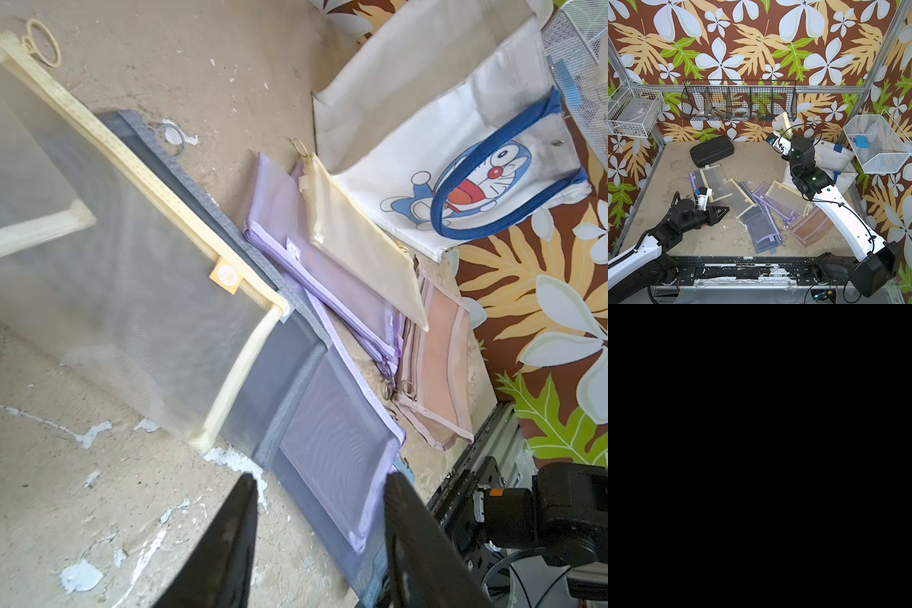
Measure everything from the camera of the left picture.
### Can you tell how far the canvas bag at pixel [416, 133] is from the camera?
Roughly 361 mm from the viewpoint.

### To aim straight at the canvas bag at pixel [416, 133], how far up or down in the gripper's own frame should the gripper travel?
Approximately 73 mm up.

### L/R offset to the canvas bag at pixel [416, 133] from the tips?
100 mm right, approximately.

